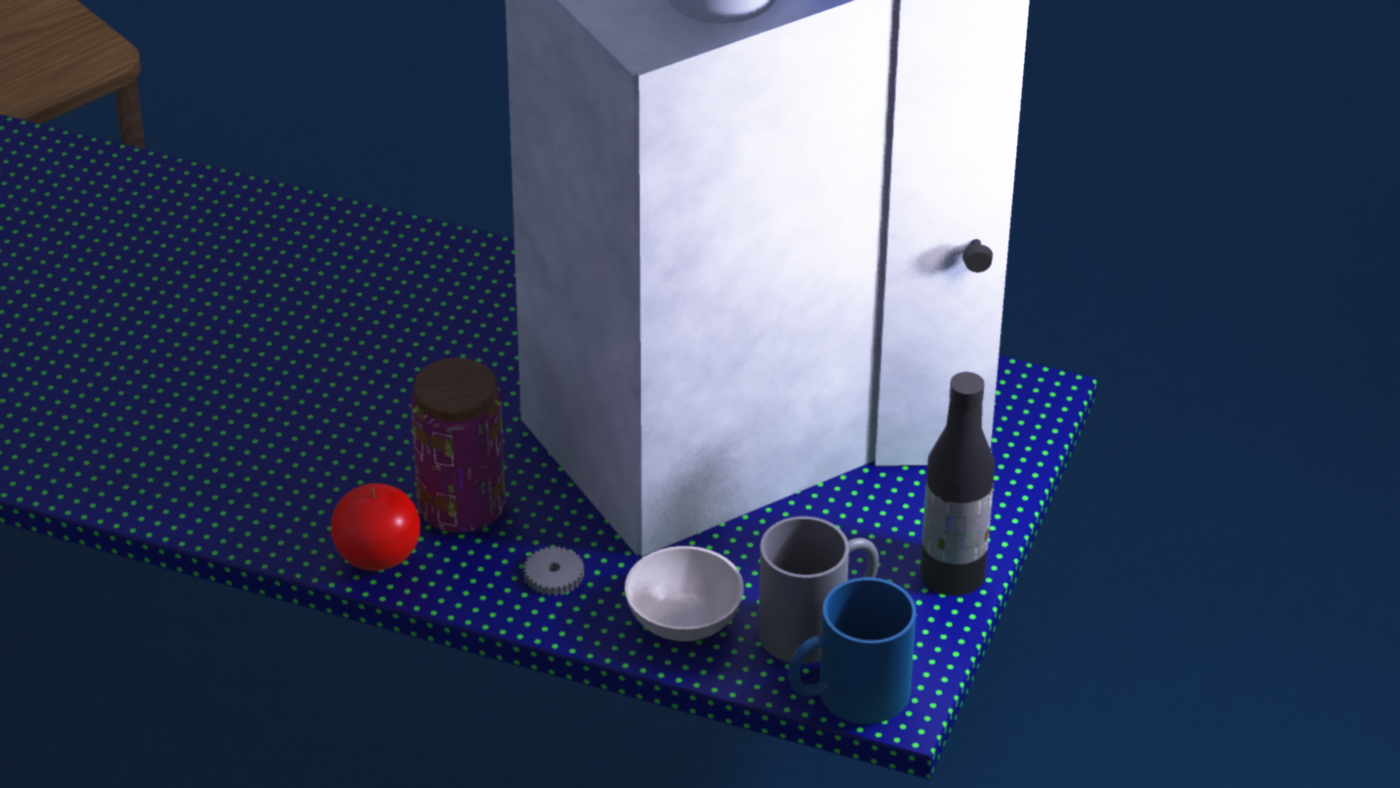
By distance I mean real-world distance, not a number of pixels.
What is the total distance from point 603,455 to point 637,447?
0.081 m

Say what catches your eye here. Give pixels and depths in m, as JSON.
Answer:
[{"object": "jar", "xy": [458, 445], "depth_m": 3.069}, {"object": "bowl", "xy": [684, 592], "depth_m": 3.083}]

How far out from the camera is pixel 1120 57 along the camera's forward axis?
16.030 ft

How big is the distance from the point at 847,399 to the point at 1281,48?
77.00 inches

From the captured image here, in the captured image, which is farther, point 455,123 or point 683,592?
point 455,123

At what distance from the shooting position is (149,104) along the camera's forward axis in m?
4.783

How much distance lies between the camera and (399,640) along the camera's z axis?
13.071ft

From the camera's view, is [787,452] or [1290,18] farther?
[1290,18]

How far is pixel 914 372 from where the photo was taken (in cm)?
314.2

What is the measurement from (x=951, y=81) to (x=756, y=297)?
26.1cm

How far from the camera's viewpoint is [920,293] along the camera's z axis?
308.0cm

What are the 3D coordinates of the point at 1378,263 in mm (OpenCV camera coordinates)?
(908, -175, 4532)

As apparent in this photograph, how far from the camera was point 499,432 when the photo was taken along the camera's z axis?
3.098 m

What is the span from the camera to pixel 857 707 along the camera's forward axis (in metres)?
2.955

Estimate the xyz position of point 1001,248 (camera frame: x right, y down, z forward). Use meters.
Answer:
(0.271, -0.131, 3.048)

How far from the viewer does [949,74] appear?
2920mm

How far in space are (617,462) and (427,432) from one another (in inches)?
6.89

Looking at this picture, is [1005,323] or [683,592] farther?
[1005,323]
